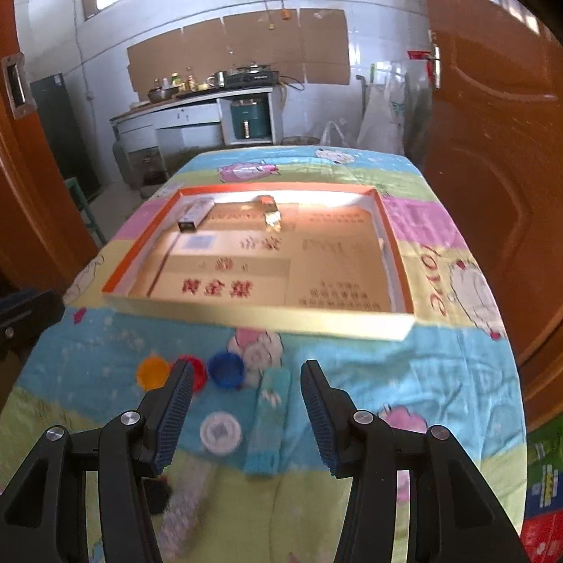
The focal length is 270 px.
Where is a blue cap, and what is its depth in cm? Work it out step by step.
Position in the image: (226, 369)
Edges: (207, 370), (244, 370)
Size in the image = 244 - 207 = 37 px
Physical size ≈ 3.0 cm
Depth = focal length × physical size / size in the image = 270 × 3.0 / 37 = 21.9 cm
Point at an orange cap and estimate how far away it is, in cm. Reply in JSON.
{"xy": [153, 371], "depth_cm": 20.9}
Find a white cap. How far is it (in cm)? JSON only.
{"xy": [221, 432], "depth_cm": 16.7}
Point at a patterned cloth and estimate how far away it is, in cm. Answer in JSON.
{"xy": [449, 381], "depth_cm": 17.0}
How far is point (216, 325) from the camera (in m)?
0.245
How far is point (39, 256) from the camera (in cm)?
26.9
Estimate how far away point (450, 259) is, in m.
0.262
